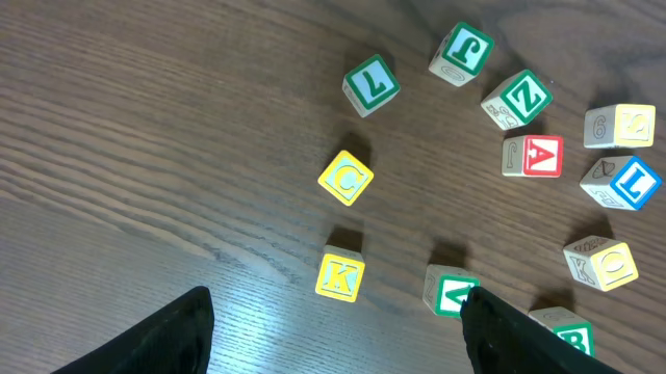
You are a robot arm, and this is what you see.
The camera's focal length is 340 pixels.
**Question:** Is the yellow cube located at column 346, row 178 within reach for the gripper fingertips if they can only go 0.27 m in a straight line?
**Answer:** yes

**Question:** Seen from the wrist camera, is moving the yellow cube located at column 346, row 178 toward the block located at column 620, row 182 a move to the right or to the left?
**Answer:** right

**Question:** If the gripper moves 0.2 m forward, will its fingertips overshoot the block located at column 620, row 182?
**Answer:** yes

